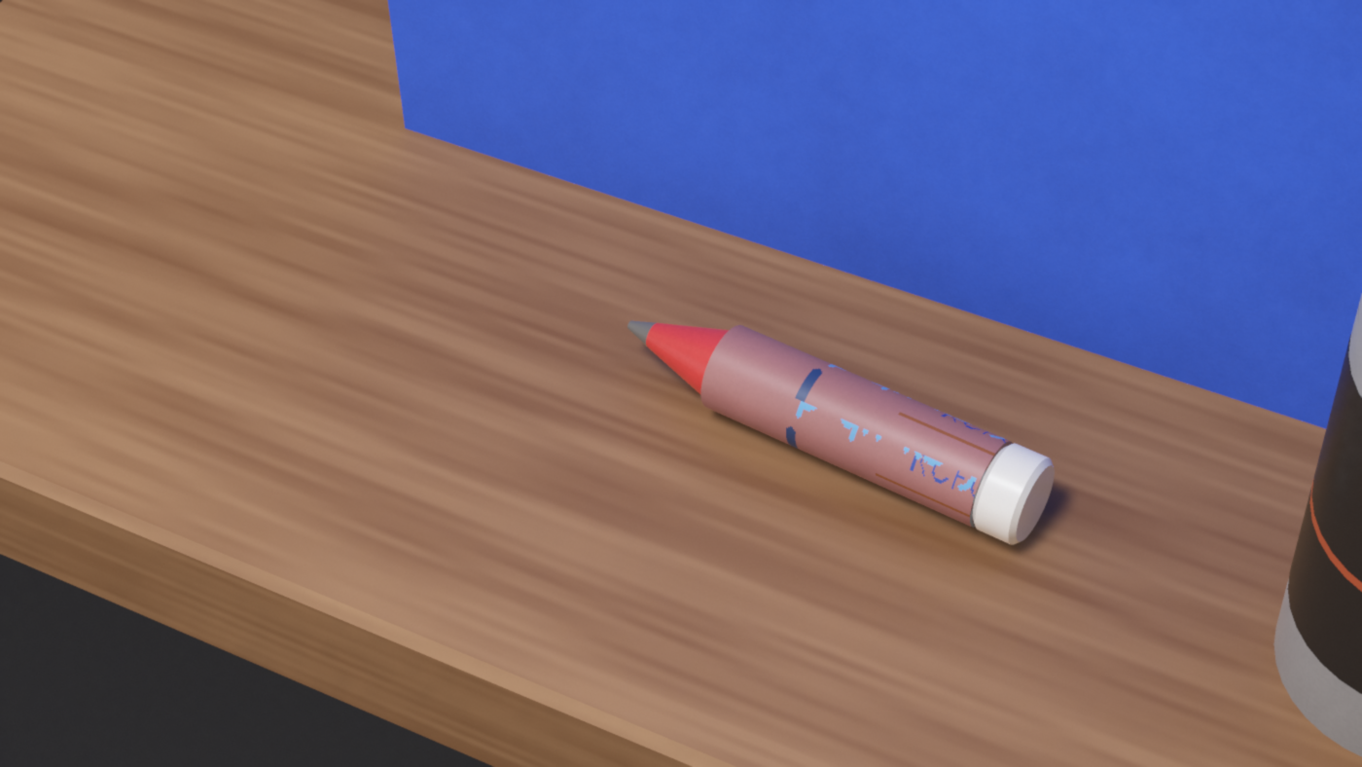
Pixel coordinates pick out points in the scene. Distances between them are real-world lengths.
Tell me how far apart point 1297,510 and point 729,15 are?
0.449ft

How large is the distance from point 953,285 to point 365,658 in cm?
13.4

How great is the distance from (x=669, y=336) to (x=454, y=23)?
0.083 meters

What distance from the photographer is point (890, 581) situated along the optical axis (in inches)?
16.59

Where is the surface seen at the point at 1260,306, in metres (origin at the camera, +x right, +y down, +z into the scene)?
(0.104, -0.014, 0.432)

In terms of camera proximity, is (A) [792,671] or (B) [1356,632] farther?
(A) [792,671]

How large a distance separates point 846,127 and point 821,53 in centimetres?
1.7

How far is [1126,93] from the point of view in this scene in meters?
0.414

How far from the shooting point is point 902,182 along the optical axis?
45.2 cm

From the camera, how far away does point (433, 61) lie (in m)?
0.491

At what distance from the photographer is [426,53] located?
49.0 centimetres

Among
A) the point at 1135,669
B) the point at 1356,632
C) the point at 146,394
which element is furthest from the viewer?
the point at 146,394

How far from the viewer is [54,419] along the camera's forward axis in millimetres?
453

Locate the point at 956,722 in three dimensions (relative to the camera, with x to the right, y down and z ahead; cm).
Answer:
(4.6, 5.6, 40.0)

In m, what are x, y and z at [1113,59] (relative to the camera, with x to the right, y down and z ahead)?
(0.074, -0.055, 0.410)

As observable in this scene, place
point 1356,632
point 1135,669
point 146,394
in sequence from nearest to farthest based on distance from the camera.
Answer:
point 1356,632, point 1135,669, point 146,394

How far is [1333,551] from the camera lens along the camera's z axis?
374 mm

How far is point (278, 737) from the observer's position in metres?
1.436

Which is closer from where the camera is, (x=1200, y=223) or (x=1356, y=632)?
(x=1356, y=632)

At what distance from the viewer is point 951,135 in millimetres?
439

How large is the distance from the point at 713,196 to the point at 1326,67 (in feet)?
0.435

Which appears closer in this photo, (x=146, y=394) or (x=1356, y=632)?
(x=1356, y=632)

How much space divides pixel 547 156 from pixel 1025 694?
0.521ft
